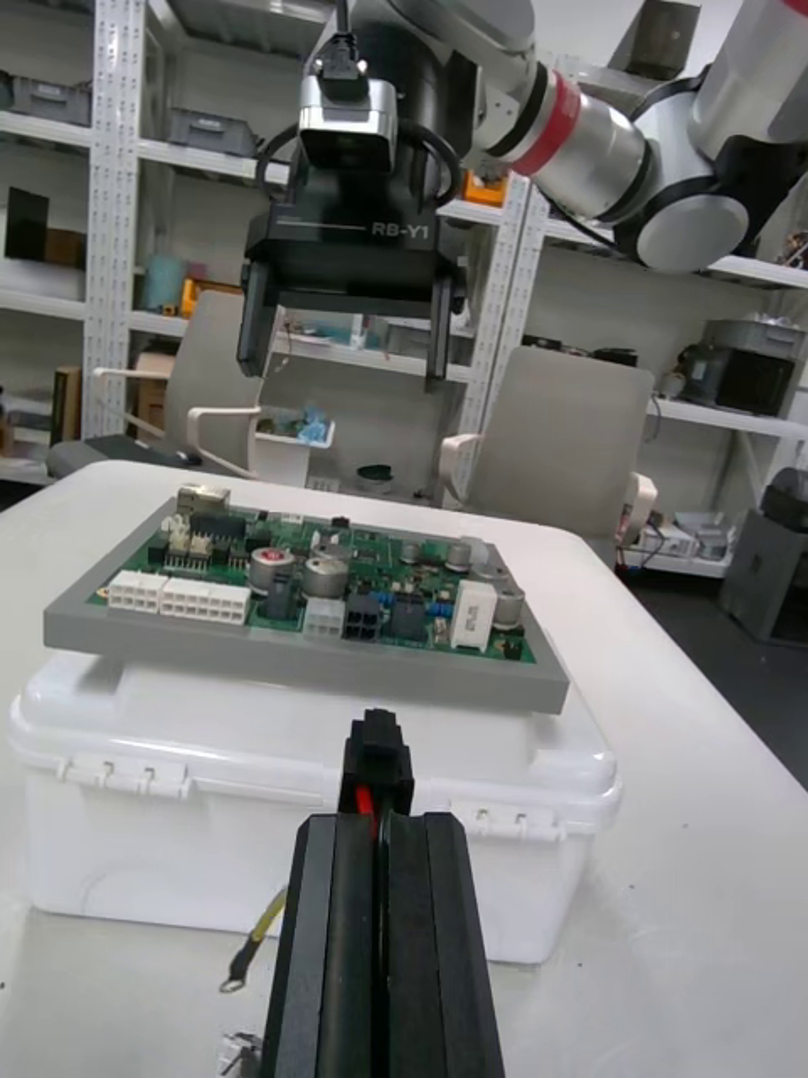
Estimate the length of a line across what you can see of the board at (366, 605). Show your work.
True size: about 19.5 cm
Edges: (96, 562), (543, 634)
Size in pixels = sqrt((543 - 96)^2 + (634 - 562)^2) = 453 px
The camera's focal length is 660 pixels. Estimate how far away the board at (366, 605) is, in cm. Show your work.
Depth = focal length * true size / size in pixels = 660 * 19.5 / 453 = 28.4 cm
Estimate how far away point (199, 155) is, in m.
2.198
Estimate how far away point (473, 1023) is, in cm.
7.5
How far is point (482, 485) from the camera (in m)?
1.956
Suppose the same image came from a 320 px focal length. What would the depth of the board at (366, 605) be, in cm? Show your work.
Depth = focal length * true size / size in pixels = 320 * 19.5 / 453 = 13.8 cm
